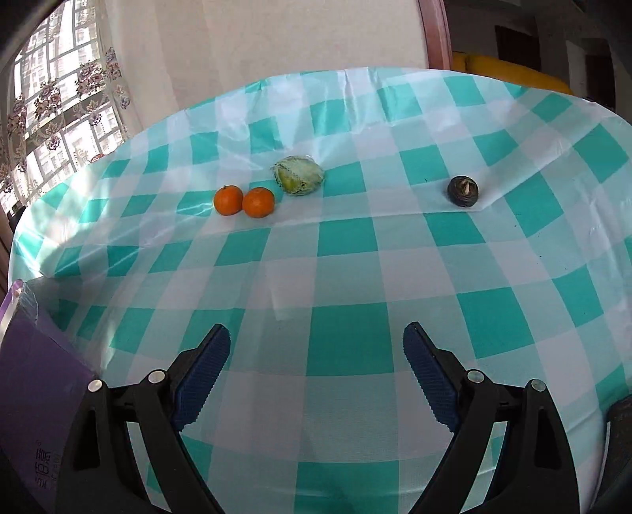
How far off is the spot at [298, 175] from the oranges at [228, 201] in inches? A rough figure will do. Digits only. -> 4
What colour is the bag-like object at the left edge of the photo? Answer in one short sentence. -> It is purple.
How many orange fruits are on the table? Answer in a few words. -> Two orange fruits.
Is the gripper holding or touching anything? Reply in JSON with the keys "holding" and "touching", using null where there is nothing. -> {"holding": null, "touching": null}
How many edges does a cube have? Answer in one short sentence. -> A cube has twelve edges.
